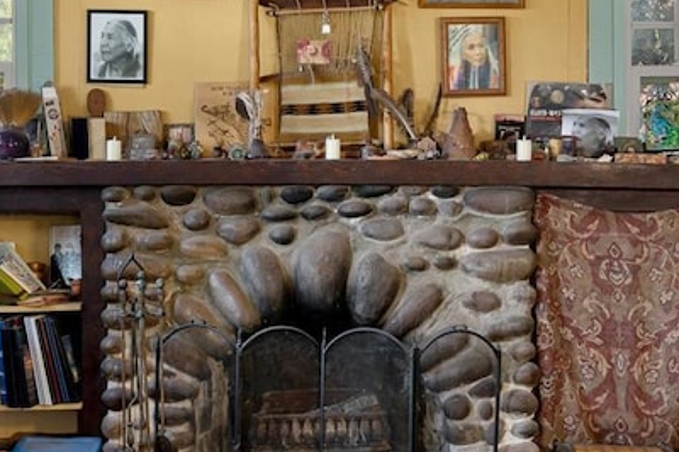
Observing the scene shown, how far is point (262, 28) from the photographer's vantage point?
13.1ft

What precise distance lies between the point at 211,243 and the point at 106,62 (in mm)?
923

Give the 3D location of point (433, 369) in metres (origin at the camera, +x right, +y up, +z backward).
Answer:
(0.36, -0.55, -3.67)

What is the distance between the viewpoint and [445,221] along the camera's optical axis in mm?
3700

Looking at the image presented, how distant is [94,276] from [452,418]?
148cm

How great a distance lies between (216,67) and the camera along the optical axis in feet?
13.0

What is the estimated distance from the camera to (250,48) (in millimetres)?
3951

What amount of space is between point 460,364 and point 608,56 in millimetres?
1430

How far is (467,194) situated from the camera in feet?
12.1

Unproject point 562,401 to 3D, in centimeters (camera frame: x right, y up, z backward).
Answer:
(86, -67, -371)

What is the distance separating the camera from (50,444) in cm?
364

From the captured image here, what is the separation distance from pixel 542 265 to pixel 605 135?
587 millimetres

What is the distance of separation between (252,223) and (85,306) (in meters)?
0.72

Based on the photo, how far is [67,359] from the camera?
3793 millimetres

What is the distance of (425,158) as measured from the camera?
367cm

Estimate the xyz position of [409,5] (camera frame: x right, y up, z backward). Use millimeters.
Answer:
(290, 906, -4005)

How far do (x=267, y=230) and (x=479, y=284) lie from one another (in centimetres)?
84

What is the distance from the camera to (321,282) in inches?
143
